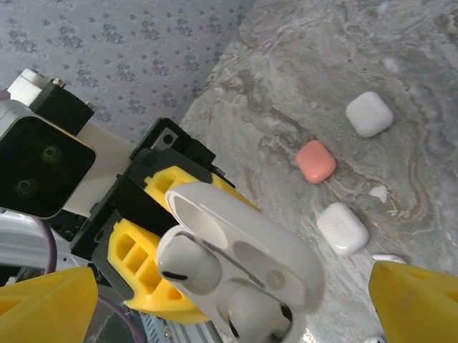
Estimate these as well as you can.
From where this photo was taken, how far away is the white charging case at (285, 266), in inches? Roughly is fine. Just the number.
3

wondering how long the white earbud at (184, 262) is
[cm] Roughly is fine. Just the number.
2

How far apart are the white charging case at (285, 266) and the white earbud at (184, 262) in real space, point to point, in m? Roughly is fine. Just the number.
0.04

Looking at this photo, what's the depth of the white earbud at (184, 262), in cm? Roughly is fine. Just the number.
10

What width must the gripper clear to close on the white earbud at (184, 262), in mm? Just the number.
15

